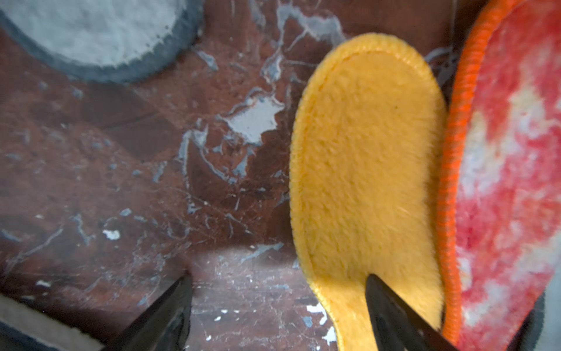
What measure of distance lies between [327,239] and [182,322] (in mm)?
73

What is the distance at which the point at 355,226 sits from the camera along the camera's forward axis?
8.6 cm

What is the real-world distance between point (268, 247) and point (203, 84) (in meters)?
0.070

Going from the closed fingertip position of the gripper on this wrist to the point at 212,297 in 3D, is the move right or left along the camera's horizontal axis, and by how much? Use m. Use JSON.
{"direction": "left", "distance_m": 0.034}

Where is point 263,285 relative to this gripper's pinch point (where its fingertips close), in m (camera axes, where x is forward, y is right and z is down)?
(0.005, -0.008, 0.003)

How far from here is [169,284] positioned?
0.096m

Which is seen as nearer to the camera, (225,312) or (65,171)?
(65,171)

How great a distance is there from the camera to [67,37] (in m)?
0.059

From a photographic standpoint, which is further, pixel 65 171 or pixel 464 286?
pixel 464 286

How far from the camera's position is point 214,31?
0.217 feet

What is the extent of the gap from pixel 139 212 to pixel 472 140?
0.135m

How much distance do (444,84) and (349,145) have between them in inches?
1.72

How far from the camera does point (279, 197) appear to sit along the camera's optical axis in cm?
8.7

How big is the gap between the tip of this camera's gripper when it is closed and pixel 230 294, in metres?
0.027

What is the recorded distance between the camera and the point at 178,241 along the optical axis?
8.9 centimetres

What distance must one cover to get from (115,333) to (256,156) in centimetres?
11.5

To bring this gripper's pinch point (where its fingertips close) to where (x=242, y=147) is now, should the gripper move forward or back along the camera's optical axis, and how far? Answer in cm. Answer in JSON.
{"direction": "back", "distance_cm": 1.7}

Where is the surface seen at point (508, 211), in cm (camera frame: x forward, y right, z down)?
(8.6, 10.0, 1.5)

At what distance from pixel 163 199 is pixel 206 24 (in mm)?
64

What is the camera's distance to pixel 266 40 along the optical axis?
68 millimetres

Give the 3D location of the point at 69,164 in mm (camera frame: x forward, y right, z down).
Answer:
(75, -80, -4)

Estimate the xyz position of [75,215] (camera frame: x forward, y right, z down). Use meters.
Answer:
(0.081, -0.084, 0.016)

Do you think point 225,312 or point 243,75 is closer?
point 243,75

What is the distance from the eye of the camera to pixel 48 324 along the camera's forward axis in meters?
0.089

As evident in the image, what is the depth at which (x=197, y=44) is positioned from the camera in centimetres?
6.7
